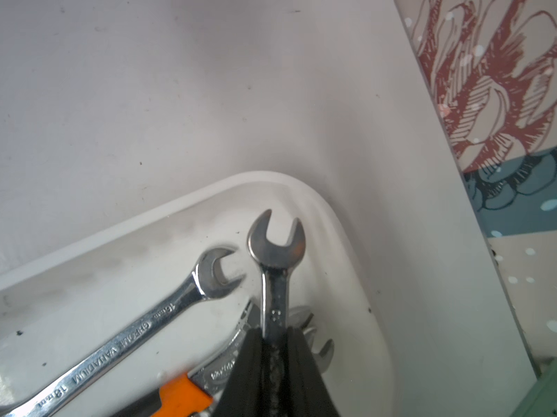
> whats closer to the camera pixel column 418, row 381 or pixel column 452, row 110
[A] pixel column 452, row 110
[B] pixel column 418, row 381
[B]
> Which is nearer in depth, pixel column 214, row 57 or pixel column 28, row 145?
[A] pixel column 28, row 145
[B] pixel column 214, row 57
[A]
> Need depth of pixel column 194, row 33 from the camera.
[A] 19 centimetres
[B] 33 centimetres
[A]
